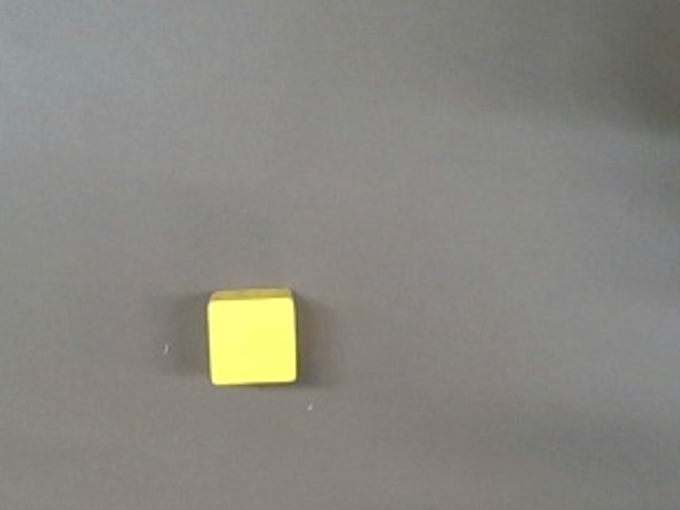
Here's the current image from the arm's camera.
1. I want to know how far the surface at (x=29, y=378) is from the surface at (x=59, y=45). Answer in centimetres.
Somewhere around 21.1 cm.
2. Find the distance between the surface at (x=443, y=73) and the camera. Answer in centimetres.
The surface at (x=443, y=73) sits about 56.1 cm away.
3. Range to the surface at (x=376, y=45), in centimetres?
Roughly 55.8 cm from the viewpoint.
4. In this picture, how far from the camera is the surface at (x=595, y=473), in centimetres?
Roughly 58.4 cm from the viewpoint.
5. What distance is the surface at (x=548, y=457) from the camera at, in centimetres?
The surface at (x=548, y=457) sits about 58.2 cm away.
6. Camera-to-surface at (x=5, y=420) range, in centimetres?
Roughly 56.5 cm from the viewpoint.
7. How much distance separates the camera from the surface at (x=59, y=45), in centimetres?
54.9 cm from the camera.
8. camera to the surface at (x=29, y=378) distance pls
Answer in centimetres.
It's roughly 56.3 cm from the lens.
